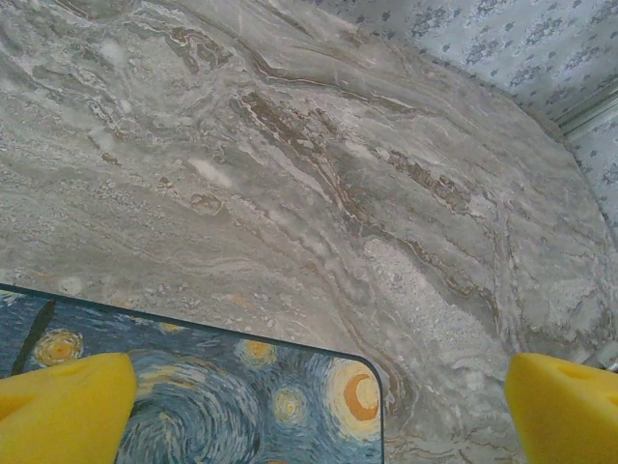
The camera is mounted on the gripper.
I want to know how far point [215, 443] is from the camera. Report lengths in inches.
5.2 in
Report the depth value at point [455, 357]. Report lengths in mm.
318 mm
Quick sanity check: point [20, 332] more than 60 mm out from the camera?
Yes
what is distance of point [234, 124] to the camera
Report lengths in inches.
11.7 in
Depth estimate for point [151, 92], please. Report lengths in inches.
10.6 in
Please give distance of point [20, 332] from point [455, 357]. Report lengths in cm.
30.1 cm
